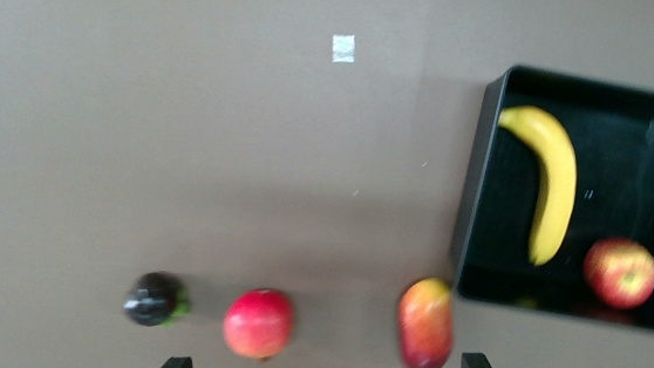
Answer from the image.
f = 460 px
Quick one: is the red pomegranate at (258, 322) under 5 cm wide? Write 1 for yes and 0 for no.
0
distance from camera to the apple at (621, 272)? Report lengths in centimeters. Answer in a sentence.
The depth of the apple at (621, 272) is 50.2 cm.
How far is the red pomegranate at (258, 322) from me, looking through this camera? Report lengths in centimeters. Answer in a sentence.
The red pomegranate at (258, 322) is at a depth of 51.4 cm.
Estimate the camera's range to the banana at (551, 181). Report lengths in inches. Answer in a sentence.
Measured from the camera, the banana at (551, 181) is 20.2 in away.
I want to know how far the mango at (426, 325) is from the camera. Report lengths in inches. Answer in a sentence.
The camera is separated from the mango at (426, 325) by 20.7 in.
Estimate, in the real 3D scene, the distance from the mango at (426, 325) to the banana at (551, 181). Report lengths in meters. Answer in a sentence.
The mango at (426, 325) and the banana at (551, 181) are 0.219 m apart.
